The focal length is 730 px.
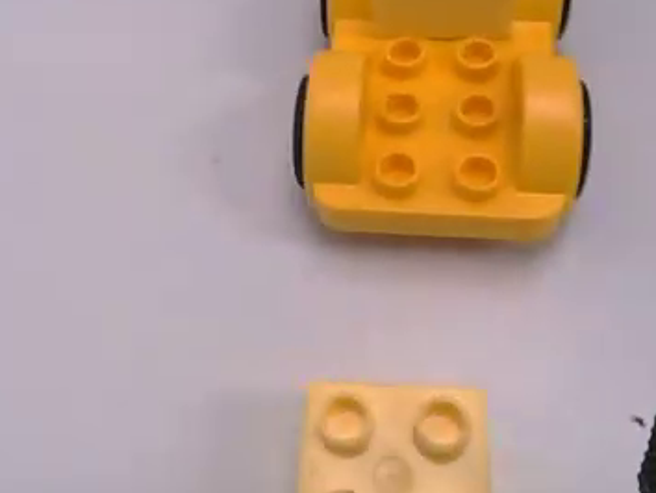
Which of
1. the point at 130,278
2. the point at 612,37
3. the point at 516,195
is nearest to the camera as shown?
the point at 516,195

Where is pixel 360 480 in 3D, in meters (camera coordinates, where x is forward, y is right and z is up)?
(0.122, 0.005, -0.038)

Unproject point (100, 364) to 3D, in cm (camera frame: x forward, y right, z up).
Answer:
(15.6, -4.9, -2.5)

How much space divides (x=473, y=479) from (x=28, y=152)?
0.135 m

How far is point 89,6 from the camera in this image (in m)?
0.209

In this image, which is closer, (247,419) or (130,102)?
(247,419)

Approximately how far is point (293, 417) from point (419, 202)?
0.164 ft

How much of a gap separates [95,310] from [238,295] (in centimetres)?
3.3

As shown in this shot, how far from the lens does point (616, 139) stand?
0.568ft

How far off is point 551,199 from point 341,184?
0.136ft

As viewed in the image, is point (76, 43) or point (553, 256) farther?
point (76, 43)

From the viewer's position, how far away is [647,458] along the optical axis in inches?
3.92

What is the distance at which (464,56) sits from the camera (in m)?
0.160

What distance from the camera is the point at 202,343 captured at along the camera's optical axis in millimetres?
157

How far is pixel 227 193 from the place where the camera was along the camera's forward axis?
17.4 cm

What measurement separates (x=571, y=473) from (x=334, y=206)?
0.067 meters

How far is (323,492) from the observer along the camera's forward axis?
0.398ft

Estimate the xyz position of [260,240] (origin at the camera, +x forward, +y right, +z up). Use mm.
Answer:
(168, -16, 2)

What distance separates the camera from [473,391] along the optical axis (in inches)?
5.04

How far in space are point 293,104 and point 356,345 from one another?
2.64 inches

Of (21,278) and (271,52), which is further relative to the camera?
(271,52)

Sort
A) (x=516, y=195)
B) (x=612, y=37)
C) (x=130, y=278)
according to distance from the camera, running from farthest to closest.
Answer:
(x=612, y=37) → (x=130, y=278) → (x=516, y=195)

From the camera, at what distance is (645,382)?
146 mm
